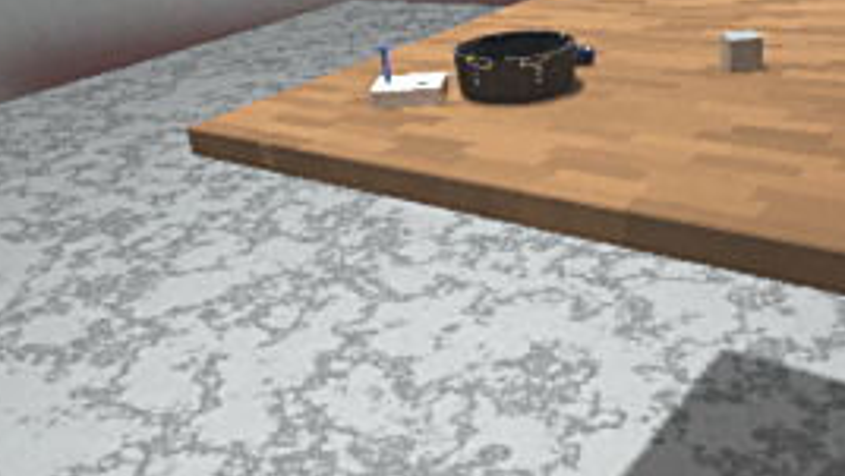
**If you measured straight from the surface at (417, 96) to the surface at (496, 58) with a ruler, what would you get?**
4.5 inches

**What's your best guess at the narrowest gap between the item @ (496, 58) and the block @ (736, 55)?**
5.6 inches

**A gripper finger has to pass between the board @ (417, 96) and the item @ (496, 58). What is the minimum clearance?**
0.5 inches

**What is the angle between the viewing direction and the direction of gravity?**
65°

